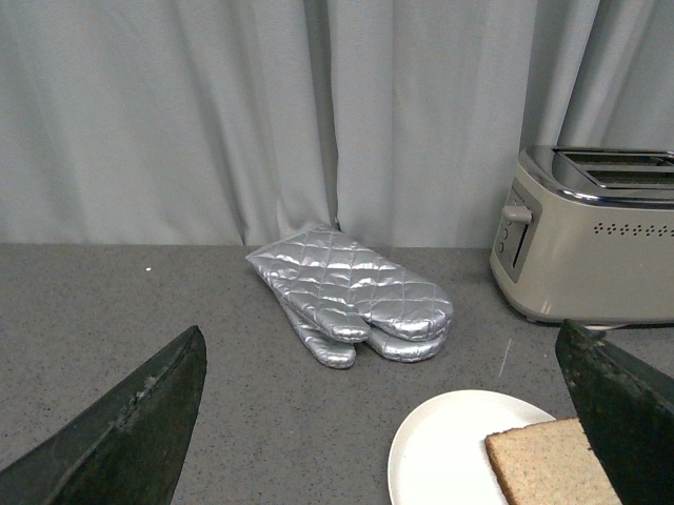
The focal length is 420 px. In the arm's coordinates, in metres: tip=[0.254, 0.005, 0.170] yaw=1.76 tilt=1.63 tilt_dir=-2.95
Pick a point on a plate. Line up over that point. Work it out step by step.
Plate: at (441, 451)
Where the gripper would land: below the image
Error right in the image ≈ 0.093 m
Error up in the image ≈ 0.176 m
Image right, in the arm's axes = (cos(yaw), sin(yaw)) = (cos(1.76), sin(1.76)) = (-0.188, 0.982)
Image up, in the arm's axes = (-sin(yaw), cos(yaw)) = (-0.982, -0.188)
Move = error right · image right + error up · image up = 0.093 · (-0.188, 0.982) + 0.176 · (-0.982, -0.188) = (-0.190, 0.058) m
Target = tip + move = (0.254, 0.005) + (-0.190, 0.058) = (0.064, 0.063) m
Length of the move = √((-0.190)² + 0.058²) = 0.199 m
Lined up before the move (within 0.02 m)? 0.199 ≥ 0.02, so no
